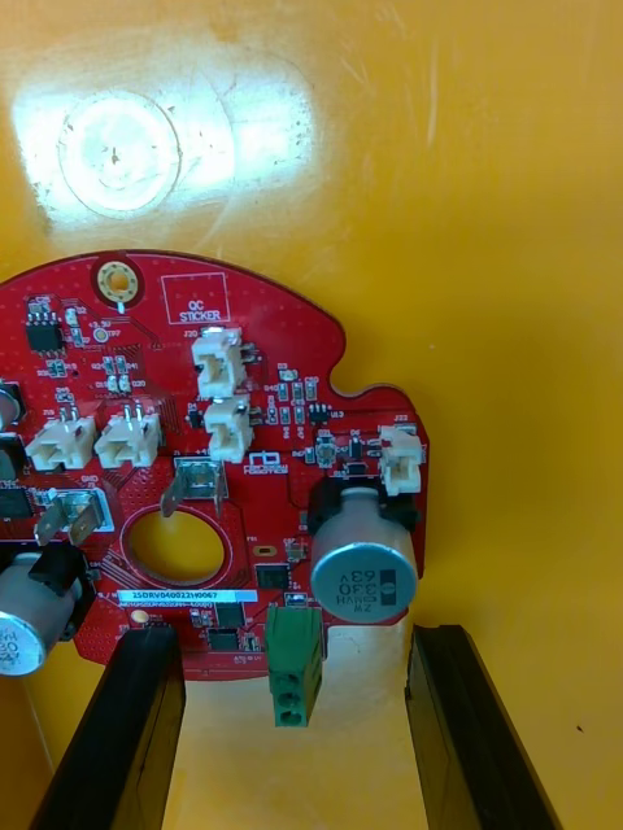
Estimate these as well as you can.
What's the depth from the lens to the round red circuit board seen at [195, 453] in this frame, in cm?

Looks like 8.6 cm.

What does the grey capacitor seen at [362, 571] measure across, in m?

Around 0.015 m across.

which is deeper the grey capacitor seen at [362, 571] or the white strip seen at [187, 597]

Farther: the white strip

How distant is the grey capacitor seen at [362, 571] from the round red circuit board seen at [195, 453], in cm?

roughly 3.3 cm

